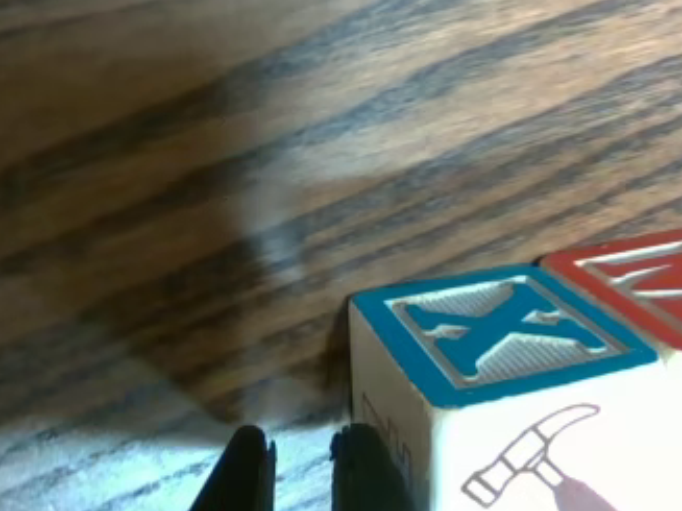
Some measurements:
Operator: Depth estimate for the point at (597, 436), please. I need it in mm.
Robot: 81
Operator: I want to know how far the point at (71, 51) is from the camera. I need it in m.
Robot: 0.075
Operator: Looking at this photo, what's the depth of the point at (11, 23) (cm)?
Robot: 7.2
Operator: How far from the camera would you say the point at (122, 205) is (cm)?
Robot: 8.4
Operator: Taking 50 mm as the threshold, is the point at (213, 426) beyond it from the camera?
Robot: Yes.
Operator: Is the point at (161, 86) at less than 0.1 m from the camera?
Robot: Yes.
